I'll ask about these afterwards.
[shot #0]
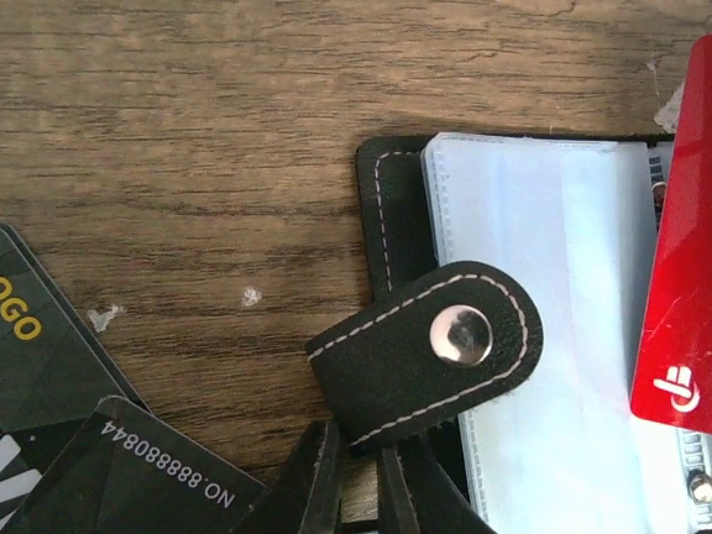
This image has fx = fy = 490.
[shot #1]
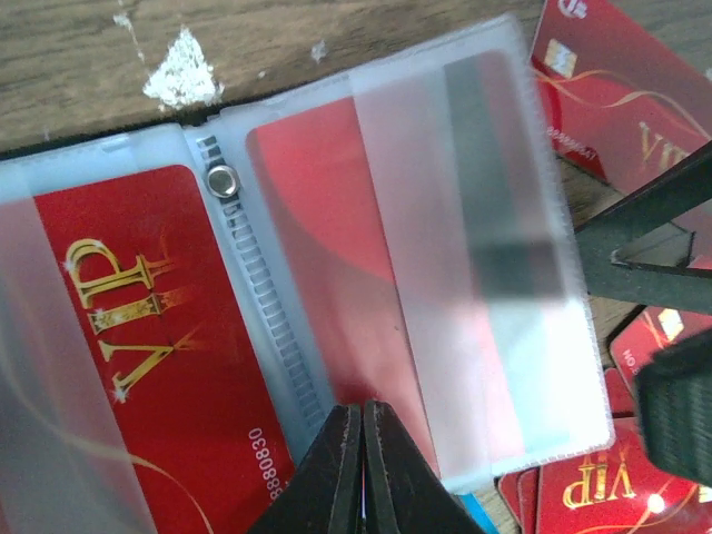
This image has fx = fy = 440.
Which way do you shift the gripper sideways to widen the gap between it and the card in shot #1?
Right
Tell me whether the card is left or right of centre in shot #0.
Left
